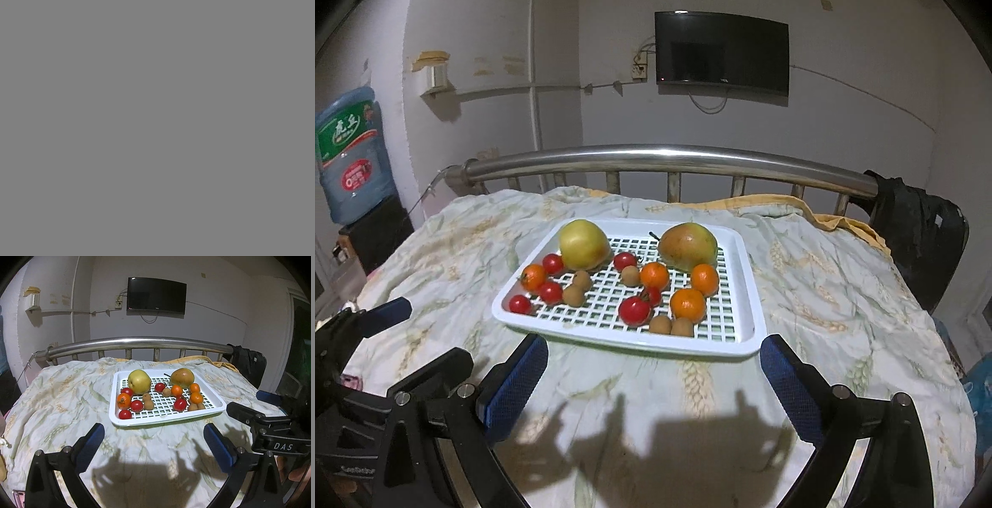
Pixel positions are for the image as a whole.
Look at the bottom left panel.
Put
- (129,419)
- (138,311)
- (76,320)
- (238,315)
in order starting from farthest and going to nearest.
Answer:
(238,315) > (138,311) > (76,320) > (129,419)

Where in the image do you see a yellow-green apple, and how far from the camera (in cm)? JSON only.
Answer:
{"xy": [139, 381], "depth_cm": 32.2}

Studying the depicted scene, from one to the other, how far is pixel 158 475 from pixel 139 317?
5.221 ft

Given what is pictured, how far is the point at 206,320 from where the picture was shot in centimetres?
145.2

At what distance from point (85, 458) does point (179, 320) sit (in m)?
1.73

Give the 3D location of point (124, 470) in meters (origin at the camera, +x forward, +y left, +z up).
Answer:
(0.172, 0.051, -0.144)

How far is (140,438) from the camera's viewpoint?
0.24m

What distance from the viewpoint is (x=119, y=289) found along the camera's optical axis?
1.05 meters

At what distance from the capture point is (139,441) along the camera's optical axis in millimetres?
231

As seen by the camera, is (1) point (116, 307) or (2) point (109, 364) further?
(1) point (116, 307)

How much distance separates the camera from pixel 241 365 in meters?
0.65

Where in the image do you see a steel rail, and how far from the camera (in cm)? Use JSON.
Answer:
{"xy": [136, 343], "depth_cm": 51.9}

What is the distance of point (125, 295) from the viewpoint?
1.11 m

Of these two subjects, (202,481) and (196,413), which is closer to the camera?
(202,481)

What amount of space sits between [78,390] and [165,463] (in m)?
0.34

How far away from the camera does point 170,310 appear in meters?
1.26

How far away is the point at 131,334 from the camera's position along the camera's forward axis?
1.44 metres

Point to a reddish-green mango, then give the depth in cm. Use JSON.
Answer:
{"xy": [182, 377], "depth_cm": 37.4}

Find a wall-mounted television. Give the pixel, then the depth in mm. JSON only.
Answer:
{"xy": [156, 295], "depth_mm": 1127}

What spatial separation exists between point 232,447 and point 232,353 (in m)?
0.81

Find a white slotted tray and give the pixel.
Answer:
(214,389)

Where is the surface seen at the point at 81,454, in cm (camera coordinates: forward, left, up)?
(6.3, 5.0, -4.5)
